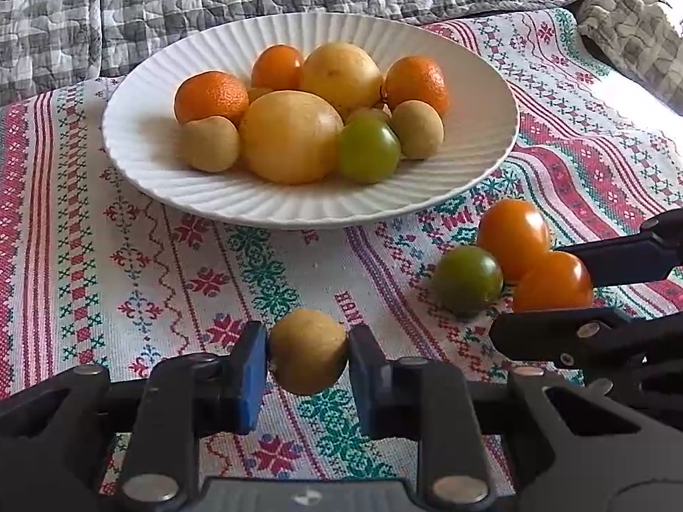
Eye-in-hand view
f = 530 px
the depth move for the white plate at (480, 126) to reach the small tan round fruit at (308, 342), relative to the camera, is closer
Along the camera's depth axis, the green tomato at (366, 145) relative to the small tan round fruit at (308, 342) is farther.
The vertical direction in the picture that takes the small tan round fruit at (308, 342) to the green tomato at (366, 145) is up.
Moving the green tomato at (366, 145) over to the white plate at (480, 126) requires a horizontal shift in the frame to the right.
